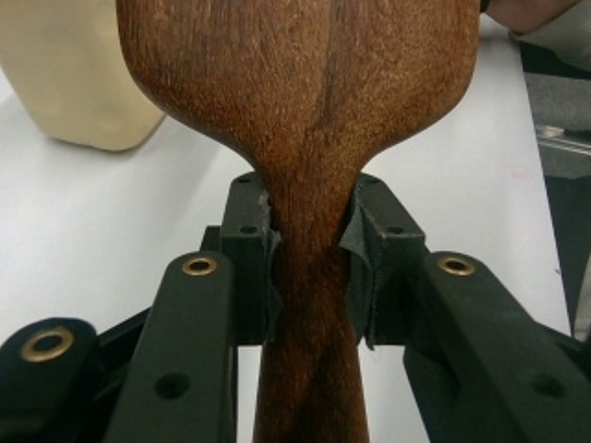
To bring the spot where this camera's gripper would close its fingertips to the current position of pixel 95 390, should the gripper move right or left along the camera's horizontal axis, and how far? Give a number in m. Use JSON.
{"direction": "left", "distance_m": 0.030}

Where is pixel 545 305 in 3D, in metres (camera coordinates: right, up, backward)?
(0.133, -0.045, -0.219)

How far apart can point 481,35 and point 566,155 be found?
1.091 meters

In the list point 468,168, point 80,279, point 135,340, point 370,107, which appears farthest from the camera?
point 468,168

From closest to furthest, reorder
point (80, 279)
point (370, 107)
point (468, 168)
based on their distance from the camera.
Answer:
point (370, 107) → point (80, 279) → point (468, 168)

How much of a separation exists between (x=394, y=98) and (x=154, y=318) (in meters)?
0.068

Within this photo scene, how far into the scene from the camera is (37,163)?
0.262 metres

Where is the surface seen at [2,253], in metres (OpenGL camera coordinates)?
(-0.167, -0.018, -0.219)

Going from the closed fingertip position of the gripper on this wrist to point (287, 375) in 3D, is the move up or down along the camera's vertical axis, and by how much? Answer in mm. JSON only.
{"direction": "down", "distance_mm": 39}

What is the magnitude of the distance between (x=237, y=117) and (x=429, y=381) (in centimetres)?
6.7

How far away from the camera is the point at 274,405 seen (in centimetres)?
8.9

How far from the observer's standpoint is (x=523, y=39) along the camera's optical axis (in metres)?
0.362

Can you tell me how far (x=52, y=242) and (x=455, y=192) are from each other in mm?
250

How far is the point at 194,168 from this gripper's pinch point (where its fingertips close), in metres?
0.175

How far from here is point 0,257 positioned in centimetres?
21.8

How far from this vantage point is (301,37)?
88 millimetres

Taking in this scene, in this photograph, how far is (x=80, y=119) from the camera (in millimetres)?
244

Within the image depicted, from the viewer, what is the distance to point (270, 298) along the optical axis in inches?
3.32

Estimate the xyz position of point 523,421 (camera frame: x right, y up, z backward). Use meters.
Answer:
(0.025, -0.022, -0.045)

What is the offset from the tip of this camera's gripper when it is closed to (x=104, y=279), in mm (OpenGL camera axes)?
(-104, -36, -106)

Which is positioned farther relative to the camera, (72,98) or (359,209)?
(72,98)

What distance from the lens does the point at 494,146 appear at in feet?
0.969

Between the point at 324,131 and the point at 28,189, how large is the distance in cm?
23.6

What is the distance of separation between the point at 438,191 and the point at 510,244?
2.10 inches

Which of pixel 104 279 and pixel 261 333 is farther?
pixel 104 279

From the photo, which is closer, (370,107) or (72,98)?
(370,107)

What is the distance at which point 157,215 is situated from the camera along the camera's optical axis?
242 millimetres
